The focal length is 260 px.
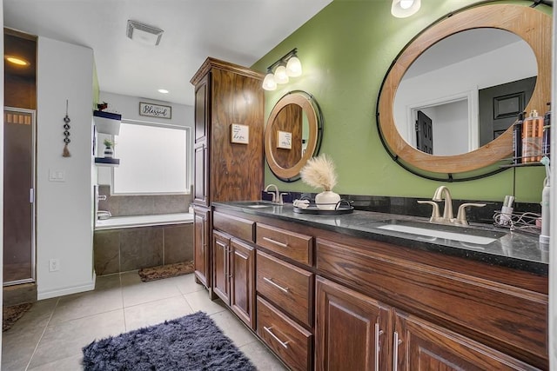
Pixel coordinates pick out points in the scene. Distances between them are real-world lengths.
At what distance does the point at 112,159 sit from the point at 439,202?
11.4ft

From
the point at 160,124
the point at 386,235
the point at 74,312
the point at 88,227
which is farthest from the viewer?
the point at 160,124

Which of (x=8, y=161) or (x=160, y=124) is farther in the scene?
(x=160, y=124)

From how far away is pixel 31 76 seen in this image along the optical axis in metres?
2.48

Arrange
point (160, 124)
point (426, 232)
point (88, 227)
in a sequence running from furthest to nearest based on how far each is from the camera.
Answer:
point (160, 124)
point (88, 227)
point (426, 232)

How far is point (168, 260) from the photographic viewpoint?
3.57 metres

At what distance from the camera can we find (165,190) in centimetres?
450

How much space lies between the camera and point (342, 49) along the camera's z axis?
193 centimetres

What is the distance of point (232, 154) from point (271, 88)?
0.77 metres

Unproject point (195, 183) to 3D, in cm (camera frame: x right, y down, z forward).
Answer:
(-95, -2, 291)

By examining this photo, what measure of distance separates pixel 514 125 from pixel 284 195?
1705mm

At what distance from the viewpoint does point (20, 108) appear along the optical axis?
96.1 inches

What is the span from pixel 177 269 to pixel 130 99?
2.85 meters

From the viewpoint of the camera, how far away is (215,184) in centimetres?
252

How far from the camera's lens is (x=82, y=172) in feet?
8.86

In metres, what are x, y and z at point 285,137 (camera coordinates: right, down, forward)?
(0.07, -0.47, 2.52)

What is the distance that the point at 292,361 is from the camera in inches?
54.1

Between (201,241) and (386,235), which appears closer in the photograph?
(386,235)

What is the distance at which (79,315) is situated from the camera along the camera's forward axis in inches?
87.0

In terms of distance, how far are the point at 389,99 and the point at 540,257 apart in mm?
1190

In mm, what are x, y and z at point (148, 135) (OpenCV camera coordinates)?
(-2227, -849, 4375)

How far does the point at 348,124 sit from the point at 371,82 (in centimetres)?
31

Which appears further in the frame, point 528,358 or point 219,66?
point 219,66
